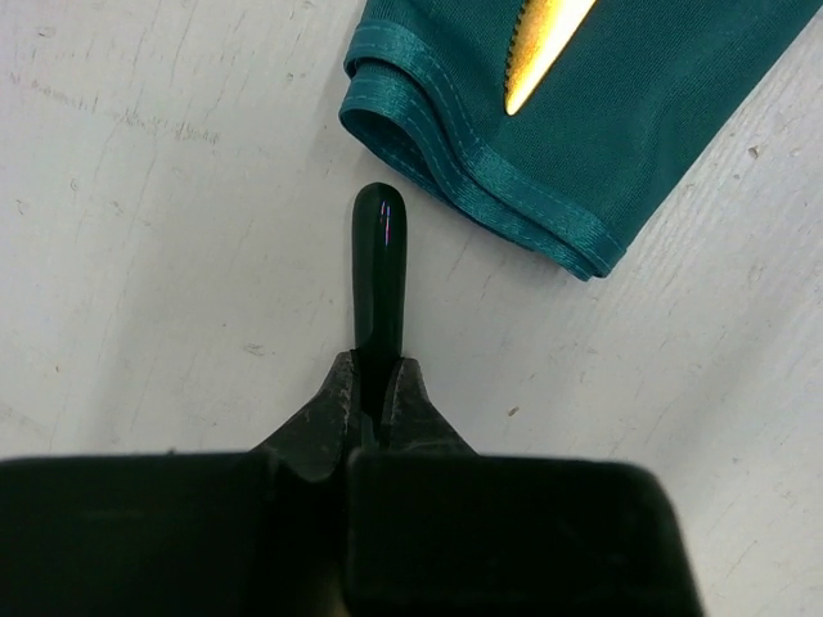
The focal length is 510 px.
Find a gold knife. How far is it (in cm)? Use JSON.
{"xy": [547, 22], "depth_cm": 11.9}
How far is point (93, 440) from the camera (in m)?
0.170
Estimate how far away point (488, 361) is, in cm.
14.9
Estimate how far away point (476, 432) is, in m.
0.155
